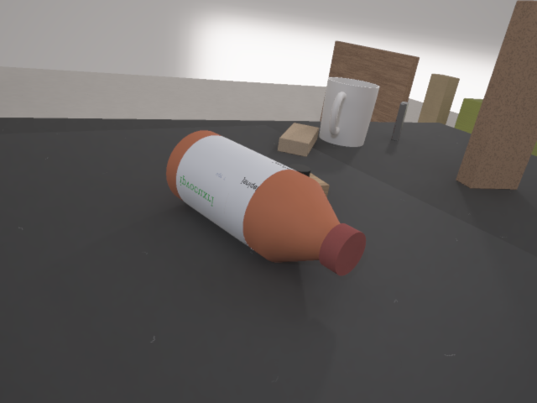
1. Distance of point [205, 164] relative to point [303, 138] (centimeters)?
26
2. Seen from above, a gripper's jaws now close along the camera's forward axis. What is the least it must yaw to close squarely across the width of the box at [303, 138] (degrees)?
76
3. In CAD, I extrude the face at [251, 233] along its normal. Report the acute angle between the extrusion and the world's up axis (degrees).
80
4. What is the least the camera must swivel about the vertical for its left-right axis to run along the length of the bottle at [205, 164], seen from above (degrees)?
47
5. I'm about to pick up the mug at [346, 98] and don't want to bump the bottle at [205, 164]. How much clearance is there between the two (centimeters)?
25
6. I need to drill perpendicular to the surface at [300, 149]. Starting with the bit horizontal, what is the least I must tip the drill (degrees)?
0
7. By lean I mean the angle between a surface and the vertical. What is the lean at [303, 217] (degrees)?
38
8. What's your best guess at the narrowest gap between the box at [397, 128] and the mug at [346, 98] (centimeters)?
6
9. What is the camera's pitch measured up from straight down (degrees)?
66
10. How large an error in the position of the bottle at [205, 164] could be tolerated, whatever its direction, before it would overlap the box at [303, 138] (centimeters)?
17
